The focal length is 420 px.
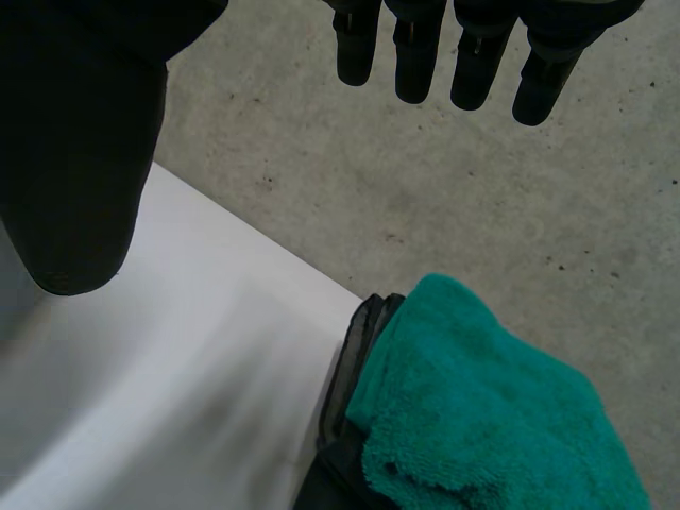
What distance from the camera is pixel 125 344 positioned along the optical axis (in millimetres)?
290

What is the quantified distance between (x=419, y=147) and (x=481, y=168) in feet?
0.307

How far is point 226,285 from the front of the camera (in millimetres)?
442

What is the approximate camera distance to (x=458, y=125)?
58.6cm

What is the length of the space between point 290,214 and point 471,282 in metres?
0.294

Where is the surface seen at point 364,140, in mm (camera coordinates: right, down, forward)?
(42, -161, 609)

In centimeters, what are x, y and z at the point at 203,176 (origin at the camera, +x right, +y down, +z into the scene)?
(-20.9, -11.7, 65.7)

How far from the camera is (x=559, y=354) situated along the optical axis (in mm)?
636

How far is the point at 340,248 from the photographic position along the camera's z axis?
2.135 ft

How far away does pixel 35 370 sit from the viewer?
234mm

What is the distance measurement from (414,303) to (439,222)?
320 millimetres

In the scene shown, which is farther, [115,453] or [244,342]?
[244,342]

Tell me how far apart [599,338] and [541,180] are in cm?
25.7

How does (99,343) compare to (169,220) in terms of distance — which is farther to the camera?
(169,220)

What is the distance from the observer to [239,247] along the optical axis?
557 millimetres

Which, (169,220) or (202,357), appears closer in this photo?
(202,357)

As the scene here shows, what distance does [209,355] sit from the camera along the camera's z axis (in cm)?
32.9
